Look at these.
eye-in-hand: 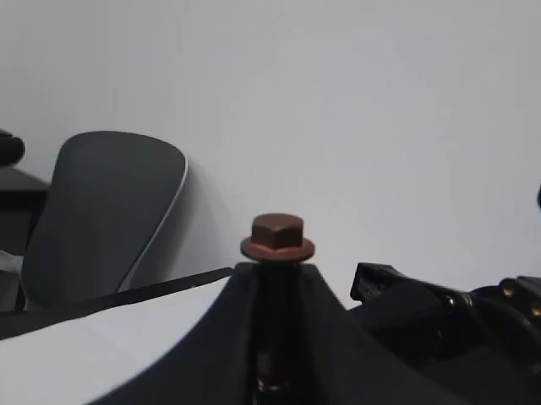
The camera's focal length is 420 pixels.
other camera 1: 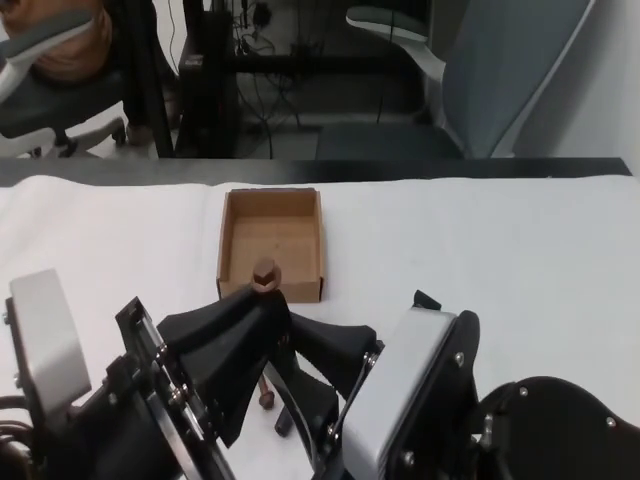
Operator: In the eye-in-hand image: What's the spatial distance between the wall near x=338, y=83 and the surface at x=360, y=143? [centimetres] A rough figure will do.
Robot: 12 centimeters
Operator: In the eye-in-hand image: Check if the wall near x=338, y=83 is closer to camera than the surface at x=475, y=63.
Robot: No
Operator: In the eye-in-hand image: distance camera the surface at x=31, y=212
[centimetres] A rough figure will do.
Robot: 129 centimeters
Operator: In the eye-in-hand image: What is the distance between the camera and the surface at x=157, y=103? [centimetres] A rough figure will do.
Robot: 107 centimeters
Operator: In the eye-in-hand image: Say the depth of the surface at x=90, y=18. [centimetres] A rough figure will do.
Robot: 116 centimeters
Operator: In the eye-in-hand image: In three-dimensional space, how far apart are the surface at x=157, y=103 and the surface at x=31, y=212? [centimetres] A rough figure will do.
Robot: 58 centimeters
